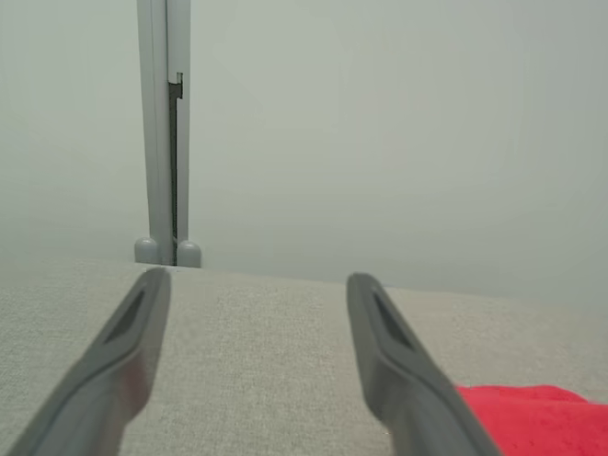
Would you say the spot at column 545, row 229 is behind the spot at column 144, row 85, depth-wise, from the camera's view? Write 1 for yes and 0 for no.
1
How much extra depth does the spot at column 14, row 195 have over the spot at column 487, row 326?
26.7 centimetres
How far away from the viewer does the spot at column 324, row 412 sit?
28.2 centimetres
Judging from the image, how far is the spot at column 14, row 195 from the spot at column 144, row 85?
28.7 centimetres
Q: distance between the spot at column 332, row 62 and the spot at column 324, row 412?
46.8 centimetres
30 centimetres — is the spot at column 332, row 62 closer than that to the camera? Write 1 for yes and 0 for no.
0
Distance of the spot at column 329, row 180 from the lens?
67.9 centimetres
